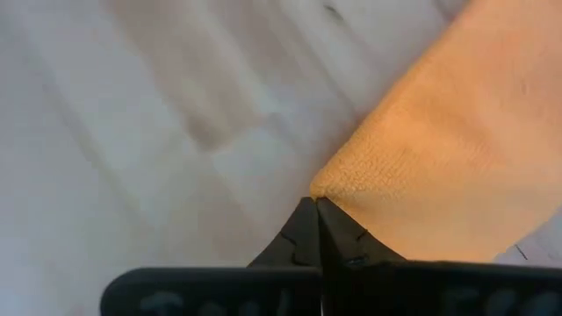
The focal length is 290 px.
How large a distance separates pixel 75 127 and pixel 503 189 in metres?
0.226

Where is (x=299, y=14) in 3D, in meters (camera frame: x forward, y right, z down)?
(0.157, 0.009, -0.080)

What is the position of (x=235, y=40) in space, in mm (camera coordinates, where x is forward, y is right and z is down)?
(153, -26, -64)

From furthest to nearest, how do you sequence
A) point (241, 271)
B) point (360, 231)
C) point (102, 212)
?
point (102, 212) > point (360, 231) > point (241, 271)

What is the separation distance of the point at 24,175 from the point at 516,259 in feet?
0.851

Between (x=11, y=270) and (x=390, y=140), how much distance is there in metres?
0.196

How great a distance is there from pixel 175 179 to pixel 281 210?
0.185 feet

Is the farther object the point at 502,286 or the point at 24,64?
the point at 24,64

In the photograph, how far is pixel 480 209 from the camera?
0.489 feet

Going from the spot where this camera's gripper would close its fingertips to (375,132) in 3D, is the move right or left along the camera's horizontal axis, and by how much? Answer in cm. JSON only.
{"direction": "right", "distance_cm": 3.6}

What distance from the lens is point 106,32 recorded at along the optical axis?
0.487ft

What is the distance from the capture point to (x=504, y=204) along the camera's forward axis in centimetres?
15.0

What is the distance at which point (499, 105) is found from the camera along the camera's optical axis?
15.5 cm

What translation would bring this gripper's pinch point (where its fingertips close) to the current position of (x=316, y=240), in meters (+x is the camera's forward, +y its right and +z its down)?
(-0.036, -0.002, 0.002)

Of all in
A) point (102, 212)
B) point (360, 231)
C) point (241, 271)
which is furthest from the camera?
point (102, 212)

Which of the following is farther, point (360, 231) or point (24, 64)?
point (24, 64)

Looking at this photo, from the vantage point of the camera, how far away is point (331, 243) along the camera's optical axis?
0.074 meters

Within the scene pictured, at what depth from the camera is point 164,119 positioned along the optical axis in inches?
5.77

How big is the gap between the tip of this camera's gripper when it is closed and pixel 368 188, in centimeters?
4.0

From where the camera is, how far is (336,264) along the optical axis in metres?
0.069

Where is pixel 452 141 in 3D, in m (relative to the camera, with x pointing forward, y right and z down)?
(0.150, 0.090, -0.009)

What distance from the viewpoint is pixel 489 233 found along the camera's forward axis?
148mm

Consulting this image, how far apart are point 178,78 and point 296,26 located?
7.0 cm

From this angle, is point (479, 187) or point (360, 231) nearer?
point (360, 231)

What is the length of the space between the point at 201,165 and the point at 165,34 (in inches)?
2.87

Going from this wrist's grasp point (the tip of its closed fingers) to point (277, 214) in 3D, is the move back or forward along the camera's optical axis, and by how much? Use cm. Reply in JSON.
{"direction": "forward", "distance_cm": 3.7}

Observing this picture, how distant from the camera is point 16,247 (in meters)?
0.136
